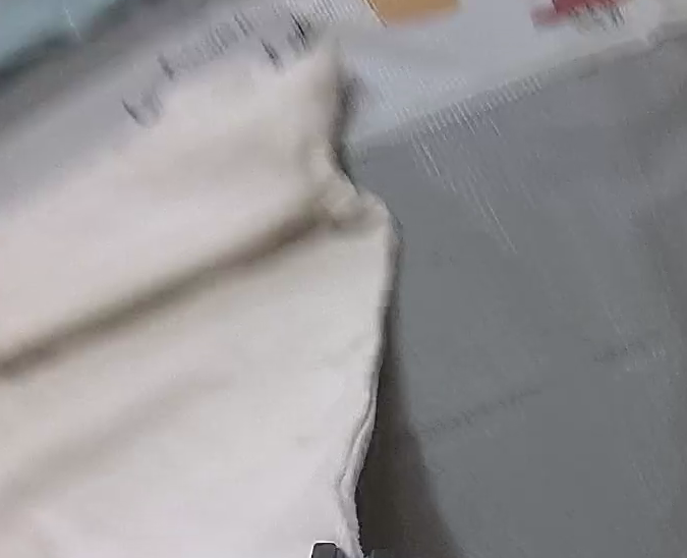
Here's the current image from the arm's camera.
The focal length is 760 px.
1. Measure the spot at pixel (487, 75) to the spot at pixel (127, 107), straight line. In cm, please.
32.5 centimeters
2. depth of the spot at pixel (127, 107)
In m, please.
0.630 meters
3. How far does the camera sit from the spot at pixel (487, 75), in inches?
17.8 inches
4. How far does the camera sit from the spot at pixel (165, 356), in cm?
38.3 centimeters
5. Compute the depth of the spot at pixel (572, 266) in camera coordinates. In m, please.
0.327 meters
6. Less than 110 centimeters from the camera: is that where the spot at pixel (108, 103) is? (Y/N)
Y
